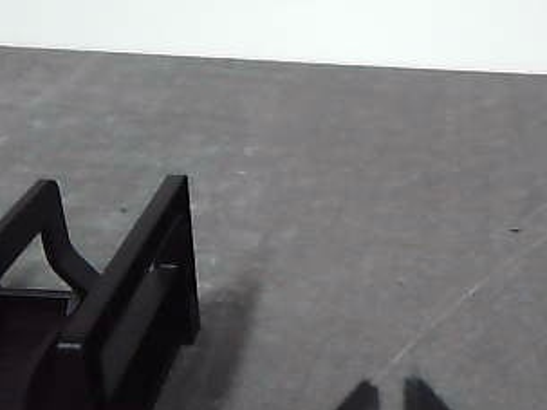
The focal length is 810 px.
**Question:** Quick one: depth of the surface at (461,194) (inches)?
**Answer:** approx. 19.6 in

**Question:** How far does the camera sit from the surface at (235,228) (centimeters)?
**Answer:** approx. 46.7 cm

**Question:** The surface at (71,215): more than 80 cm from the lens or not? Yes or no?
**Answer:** no

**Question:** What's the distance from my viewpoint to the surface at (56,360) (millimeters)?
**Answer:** approx. 247 mm

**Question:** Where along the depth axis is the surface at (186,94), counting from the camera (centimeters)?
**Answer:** approx. 66.0 cm

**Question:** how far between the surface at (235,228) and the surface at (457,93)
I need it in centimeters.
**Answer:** approx. 28.5 cm

